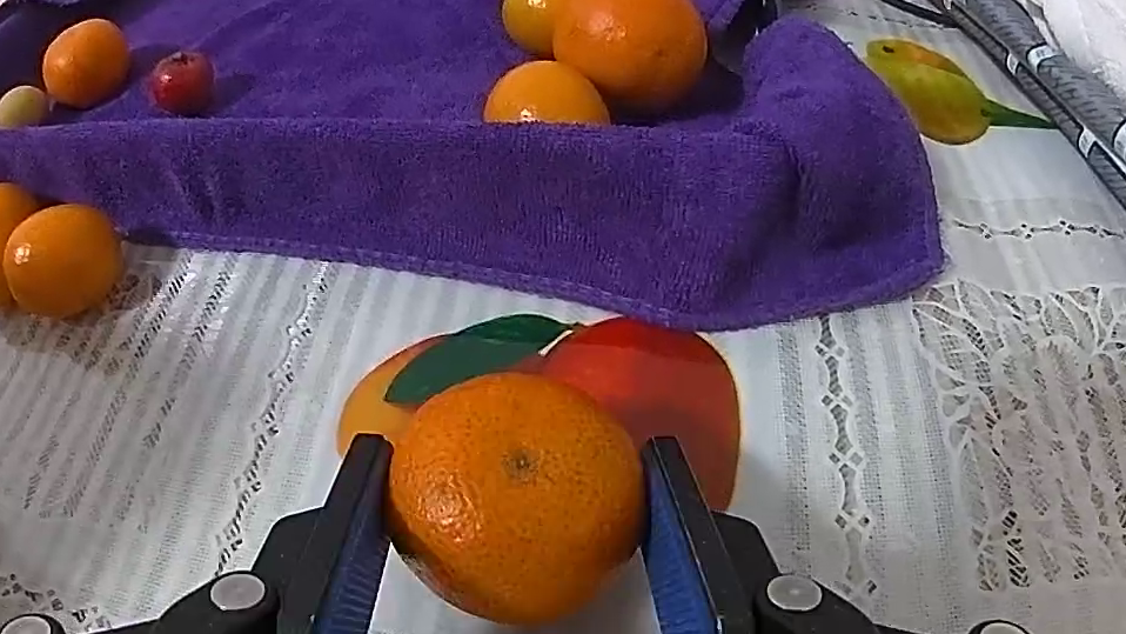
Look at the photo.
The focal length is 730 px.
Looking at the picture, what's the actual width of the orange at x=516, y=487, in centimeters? approximately 3.9 centimeters
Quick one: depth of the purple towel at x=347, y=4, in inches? approximately 11.0 inches
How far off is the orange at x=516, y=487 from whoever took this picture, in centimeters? approximately 10.0 centimeters
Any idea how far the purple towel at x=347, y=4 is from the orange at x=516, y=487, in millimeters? approximately 237 millimeters
